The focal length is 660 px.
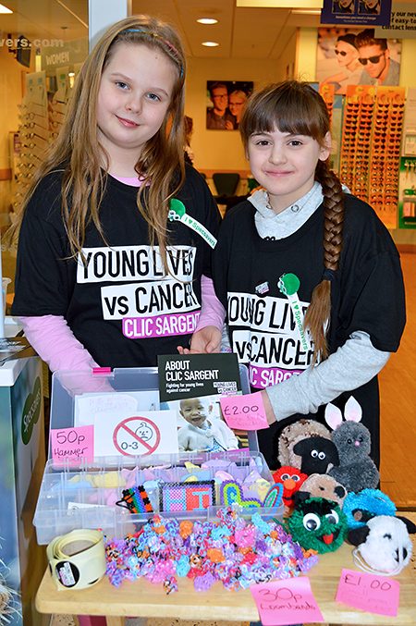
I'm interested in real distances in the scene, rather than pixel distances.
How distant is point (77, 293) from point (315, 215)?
0.55 metres

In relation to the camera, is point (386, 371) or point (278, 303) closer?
point (278, 303)

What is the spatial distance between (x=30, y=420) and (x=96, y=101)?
2.64ft

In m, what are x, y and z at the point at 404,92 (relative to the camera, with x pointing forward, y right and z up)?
(7.59, 2.27, 2.55)

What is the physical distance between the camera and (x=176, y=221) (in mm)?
1530

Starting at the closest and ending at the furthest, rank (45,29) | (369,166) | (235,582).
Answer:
(235,582), (45,29), (369,166)

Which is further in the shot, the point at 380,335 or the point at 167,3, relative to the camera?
the point at 167,3

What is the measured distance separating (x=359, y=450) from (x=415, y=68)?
7.60 meters

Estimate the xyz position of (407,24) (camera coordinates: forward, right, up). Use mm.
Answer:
(5930, 1801, 2608)

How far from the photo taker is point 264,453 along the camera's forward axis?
1.52 metres

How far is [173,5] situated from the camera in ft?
21.1

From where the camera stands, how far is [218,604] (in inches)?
37.3

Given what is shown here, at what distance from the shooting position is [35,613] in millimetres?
1734

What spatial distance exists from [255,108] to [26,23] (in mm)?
1350

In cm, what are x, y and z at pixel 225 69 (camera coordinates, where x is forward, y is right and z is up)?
(1055, 28, 391)

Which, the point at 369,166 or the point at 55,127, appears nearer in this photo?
the point at 55,127

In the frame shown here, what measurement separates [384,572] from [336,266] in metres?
0.62

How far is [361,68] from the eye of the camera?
7.72m

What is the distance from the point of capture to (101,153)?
1445 mm

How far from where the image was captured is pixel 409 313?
18.7 feet

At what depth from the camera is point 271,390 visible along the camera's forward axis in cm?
135

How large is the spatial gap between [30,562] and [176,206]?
38.1 inches

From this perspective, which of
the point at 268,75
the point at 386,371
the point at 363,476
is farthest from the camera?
the point at 268,75
